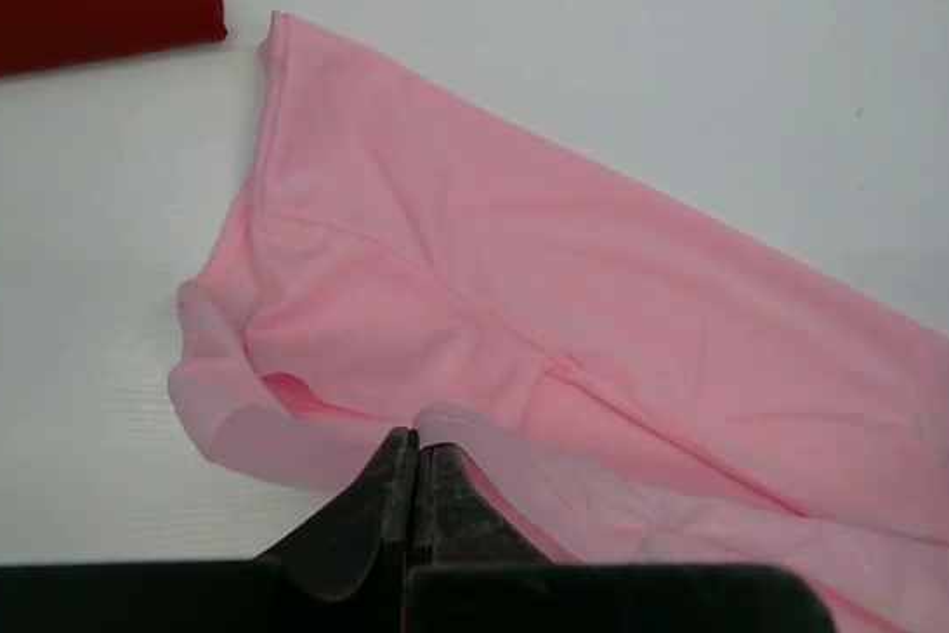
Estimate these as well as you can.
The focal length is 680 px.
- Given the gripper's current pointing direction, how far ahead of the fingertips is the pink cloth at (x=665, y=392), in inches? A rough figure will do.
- 6 inches
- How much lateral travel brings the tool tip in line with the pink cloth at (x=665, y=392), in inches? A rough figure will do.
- Right: 5 inches
